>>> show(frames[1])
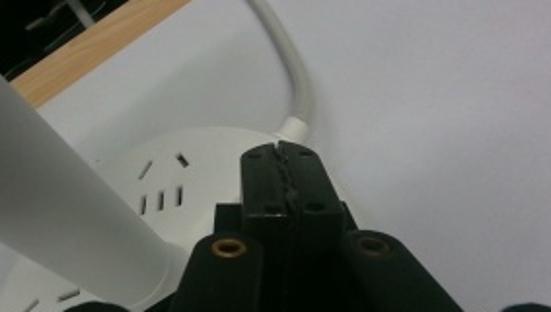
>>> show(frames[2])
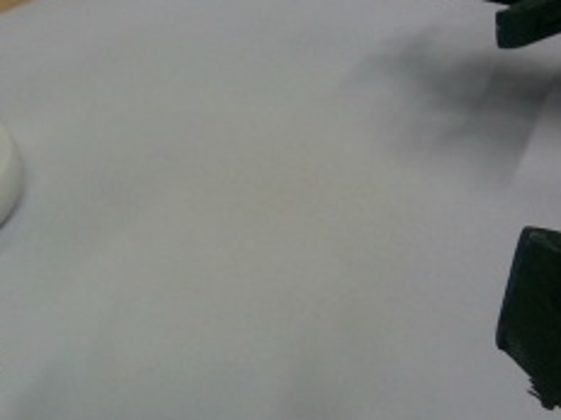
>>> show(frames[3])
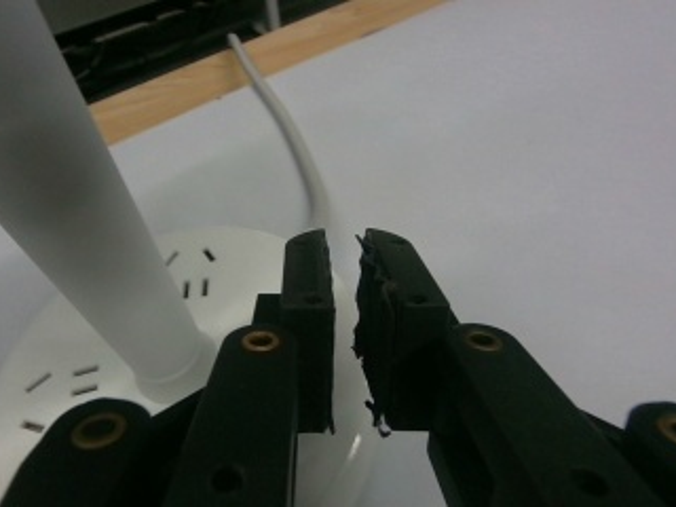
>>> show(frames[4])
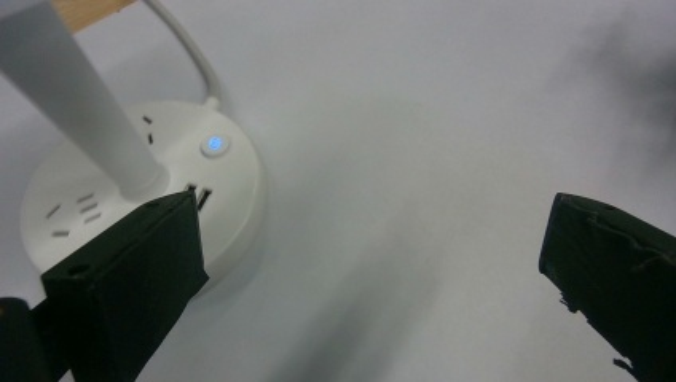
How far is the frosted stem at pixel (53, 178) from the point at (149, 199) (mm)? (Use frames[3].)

approximately 168 mm

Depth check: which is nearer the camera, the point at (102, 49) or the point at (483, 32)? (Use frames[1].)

the point at (483, 32)

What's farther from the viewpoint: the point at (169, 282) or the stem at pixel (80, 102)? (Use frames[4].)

the stem at pixel (80, 102)

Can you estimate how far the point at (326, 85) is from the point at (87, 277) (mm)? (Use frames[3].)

approximately 233 mm

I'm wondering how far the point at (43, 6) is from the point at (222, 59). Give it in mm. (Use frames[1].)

approximately 1523 mm

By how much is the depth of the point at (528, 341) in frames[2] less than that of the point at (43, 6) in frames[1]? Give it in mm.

1341 mm

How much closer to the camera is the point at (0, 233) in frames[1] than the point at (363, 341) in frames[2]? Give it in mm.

167 mm

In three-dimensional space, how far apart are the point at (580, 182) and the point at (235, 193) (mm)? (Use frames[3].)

approximately 163 mm

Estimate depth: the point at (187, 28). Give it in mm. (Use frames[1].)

approximately 250 mm

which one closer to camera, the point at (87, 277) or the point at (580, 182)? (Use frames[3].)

the point at (87, 277)

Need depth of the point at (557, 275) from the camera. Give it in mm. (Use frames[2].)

approximately 83 mm

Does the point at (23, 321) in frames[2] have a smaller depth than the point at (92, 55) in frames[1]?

yes

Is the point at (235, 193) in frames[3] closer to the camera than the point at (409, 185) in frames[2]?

yes

